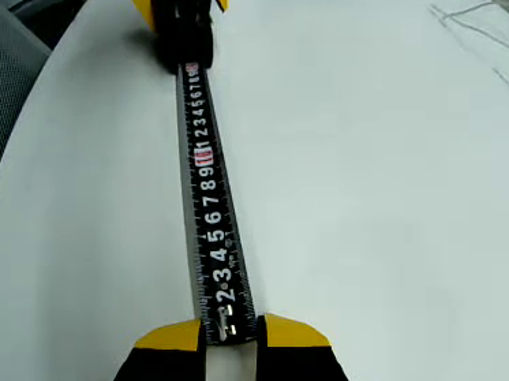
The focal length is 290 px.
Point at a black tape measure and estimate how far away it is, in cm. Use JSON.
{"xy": [227, 313], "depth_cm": 11.5}
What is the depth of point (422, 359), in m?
0.102
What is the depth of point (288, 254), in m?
0.141
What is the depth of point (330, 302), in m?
0.126
